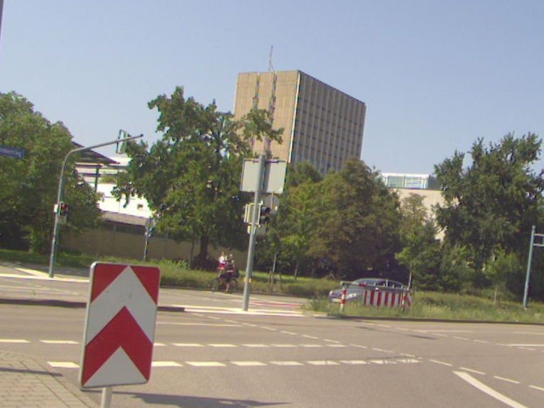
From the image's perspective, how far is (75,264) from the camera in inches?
1538

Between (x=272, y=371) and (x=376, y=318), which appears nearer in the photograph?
(x=272, y=371)

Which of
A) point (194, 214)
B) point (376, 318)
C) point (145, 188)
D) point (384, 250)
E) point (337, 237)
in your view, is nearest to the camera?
point (376, 318)

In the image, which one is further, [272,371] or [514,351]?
[514,351]

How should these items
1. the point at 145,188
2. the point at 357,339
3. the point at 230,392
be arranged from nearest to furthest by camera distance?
1. the point at 230,392
2. the point at 357,339
3. the point at 145,188

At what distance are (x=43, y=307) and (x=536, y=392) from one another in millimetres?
10292

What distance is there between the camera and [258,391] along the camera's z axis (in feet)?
27.0

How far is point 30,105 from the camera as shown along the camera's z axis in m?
37.9

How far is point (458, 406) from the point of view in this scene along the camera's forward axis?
8750 millimetres

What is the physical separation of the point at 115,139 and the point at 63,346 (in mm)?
19993

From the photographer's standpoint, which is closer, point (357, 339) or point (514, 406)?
point (514, 406)

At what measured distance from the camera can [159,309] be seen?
4.94 meters

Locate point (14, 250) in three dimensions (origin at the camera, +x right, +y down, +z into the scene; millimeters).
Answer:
(-15061, 2766, 44614)

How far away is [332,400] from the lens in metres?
8.21

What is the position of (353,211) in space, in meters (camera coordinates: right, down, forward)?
(7.39, 0.71, 63.61)

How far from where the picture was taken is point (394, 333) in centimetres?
1805

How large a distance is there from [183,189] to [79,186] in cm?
734

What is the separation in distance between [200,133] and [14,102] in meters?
13.4

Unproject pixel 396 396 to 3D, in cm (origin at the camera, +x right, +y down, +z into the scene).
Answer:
(161, 240, 894)

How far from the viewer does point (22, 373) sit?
7058 millimetres

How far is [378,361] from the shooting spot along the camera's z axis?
38.7ft

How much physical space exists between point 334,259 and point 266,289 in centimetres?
2270

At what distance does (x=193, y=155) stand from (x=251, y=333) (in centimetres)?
3481
